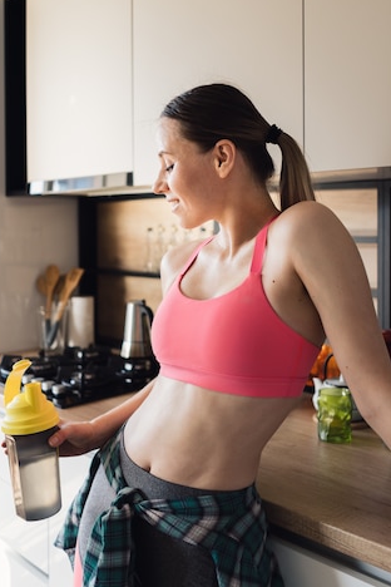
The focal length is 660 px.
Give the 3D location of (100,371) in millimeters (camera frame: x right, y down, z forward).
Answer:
(-294, 243, 2078)

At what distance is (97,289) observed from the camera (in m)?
2.78

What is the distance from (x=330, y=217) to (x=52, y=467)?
689mm

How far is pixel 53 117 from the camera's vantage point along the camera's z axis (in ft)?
7.14

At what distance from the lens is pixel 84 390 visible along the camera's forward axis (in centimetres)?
194

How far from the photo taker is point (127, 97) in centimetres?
187

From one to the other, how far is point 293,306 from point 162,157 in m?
0.37

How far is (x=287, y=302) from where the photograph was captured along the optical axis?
3.44ft

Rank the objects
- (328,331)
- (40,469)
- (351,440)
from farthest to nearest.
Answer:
(351,440)
(40,469)
(328,331)

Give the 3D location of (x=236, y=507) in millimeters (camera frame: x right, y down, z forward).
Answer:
(67, 349, 1101)

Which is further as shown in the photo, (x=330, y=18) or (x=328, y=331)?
(x=330, y=18)

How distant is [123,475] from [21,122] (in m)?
1.72

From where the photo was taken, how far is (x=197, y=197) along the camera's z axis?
117 centimetres

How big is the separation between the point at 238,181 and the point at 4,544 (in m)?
1.38

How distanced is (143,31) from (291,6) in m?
0.53

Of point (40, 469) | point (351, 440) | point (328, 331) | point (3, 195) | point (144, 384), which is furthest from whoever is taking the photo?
point (3, 195)

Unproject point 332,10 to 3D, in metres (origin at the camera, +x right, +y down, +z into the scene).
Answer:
(0.29, -0.59, 1.34)

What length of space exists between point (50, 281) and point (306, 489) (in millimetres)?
1663

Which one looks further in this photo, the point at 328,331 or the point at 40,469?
the point at 40,469

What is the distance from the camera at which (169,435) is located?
3.70 ft

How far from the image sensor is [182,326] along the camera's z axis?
1.12 m

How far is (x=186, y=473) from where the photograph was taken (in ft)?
3.63

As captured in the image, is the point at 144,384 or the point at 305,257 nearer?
the point at 305,257
